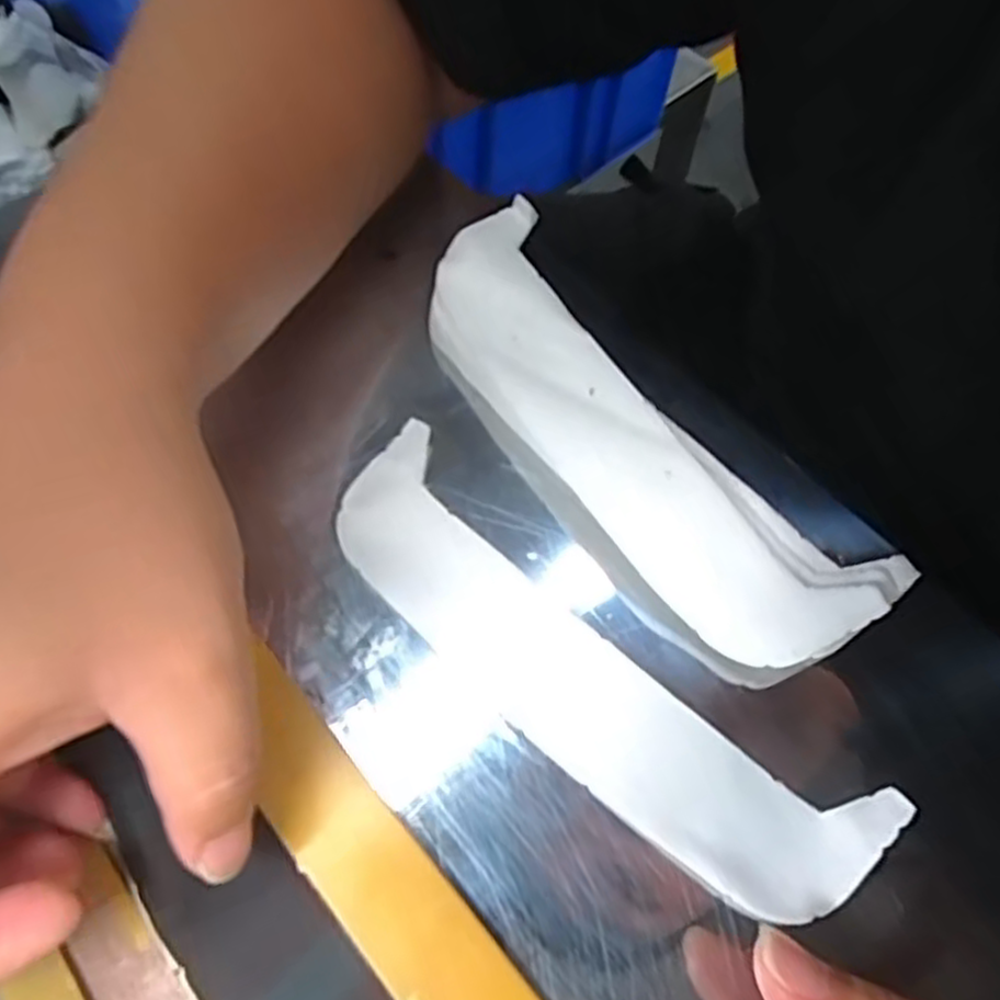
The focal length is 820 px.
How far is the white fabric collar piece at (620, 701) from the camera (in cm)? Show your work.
Endpoints: (347, 487), (860, 884)
True size: about 20.4 cm
Apparent size = sqrt((860 - 347)^2 + (884 - 487)^2) = 649 px
Depth = focal length * true size / apparent size = 820 * 20.4 / 649 = 25.8 cm
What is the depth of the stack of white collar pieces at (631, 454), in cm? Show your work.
Endpoints: (440, 260), (846, 644)
True size: about 19.6 cm
Apparent size = sqrt((846 - 440)^2 + (644 - 260)^2) = 559 px
Depth = focal length * true size / apparent size = 820 * 19.6 / 559 = 28.8 cm
